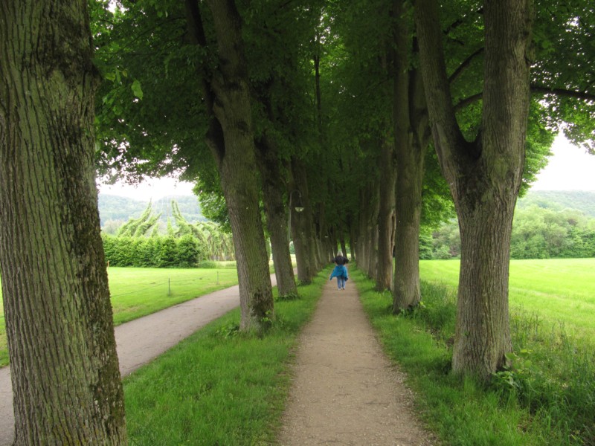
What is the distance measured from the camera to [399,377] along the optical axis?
18.4 feet

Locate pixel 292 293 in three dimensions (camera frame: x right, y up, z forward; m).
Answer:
(-0.18, -2.59, 13.73)

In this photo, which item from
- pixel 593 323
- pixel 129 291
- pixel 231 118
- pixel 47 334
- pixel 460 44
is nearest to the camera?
pixel 47 334

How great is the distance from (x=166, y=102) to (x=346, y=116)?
5.99 m

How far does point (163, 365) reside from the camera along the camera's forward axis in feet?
19.7

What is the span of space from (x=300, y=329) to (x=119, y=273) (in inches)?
1383

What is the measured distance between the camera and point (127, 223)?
6588 centimetres

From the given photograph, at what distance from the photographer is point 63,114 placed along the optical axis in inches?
97.0

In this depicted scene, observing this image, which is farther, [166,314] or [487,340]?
[166,314]

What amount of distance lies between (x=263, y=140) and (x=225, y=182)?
4.67m

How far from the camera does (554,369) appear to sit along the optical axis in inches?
207

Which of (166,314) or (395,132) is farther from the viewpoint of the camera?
(166,314)

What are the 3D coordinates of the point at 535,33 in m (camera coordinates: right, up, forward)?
(4.07, 3.25, 6.45)

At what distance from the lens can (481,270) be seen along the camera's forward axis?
4.90 meters

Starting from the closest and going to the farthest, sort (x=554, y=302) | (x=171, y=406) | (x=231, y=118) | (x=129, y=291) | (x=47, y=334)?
(x=47, y=334), (x=171, y=406), (x=231, y=118), (x=554, y=302), (x=129, y=291)

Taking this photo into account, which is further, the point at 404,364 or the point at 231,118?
the point at 231,118

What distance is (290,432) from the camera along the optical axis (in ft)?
13.2

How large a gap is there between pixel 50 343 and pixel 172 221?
5877 cm

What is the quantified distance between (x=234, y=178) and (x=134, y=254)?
168 ft

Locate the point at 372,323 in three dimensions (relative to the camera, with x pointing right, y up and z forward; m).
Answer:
(1.90, -2.54, 9.49)

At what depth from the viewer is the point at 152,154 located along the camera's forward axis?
11.1 metres

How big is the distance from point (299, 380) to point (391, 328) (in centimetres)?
342

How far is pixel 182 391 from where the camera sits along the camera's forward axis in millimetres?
4809
